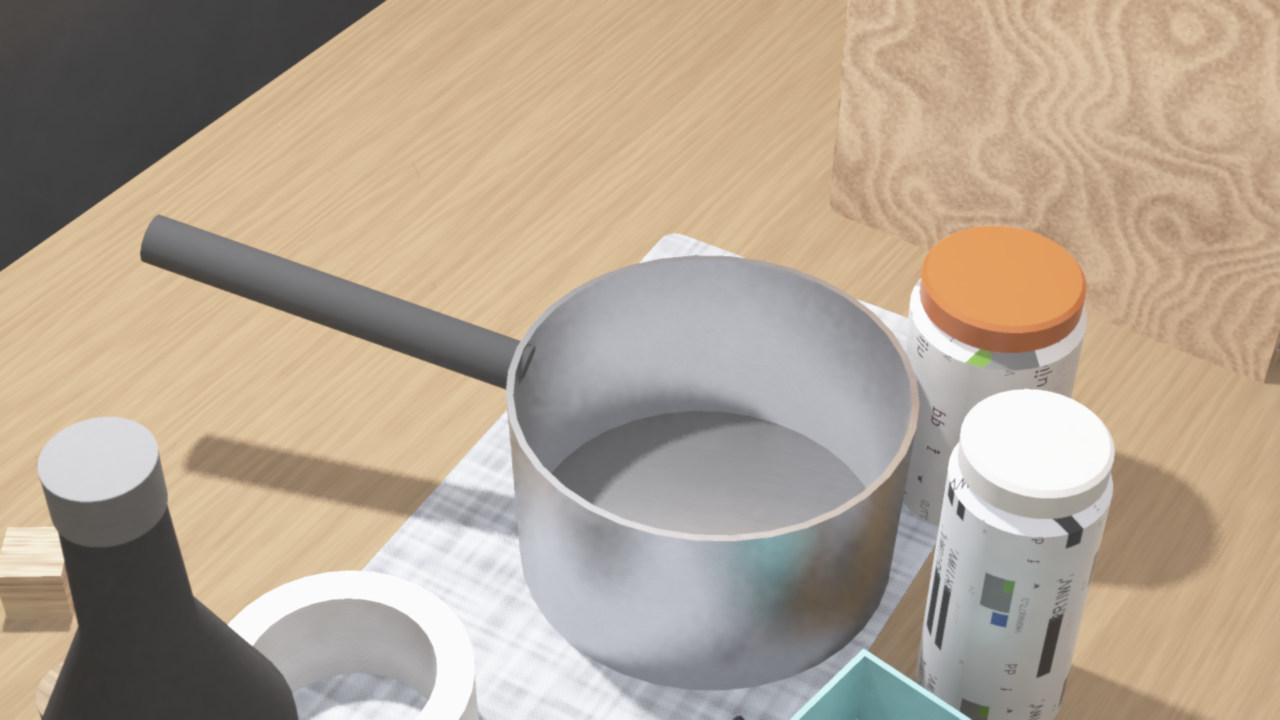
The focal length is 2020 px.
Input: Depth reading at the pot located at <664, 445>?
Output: 93.5 centimeters
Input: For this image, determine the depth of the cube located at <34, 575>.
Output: 84.4 centimeters
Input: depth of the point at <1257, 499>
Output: 91.9 centimeters
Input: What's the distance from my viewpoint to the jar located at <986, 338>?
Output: 82.0 centimeters
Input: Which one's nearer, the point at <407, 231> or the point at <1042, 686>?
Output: The point at <1042, 686>
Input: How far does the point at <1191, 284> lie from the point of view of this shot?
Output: 96.5 centimeters
